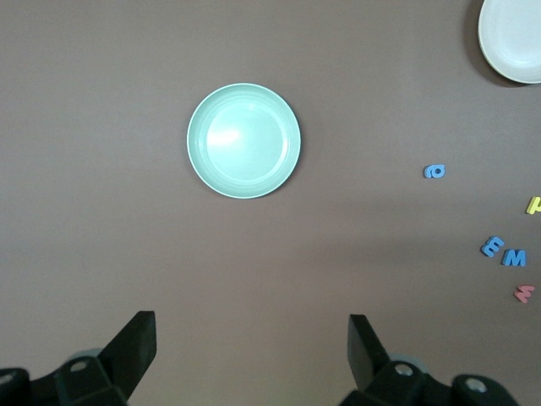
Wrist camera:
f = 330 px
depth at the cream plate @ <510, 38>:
56 centimeters
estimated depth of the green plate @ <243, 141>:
59 centimeters
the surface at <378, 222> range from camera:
62 centimeters
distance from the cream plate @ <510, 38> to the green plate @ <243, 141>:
49 centimeters
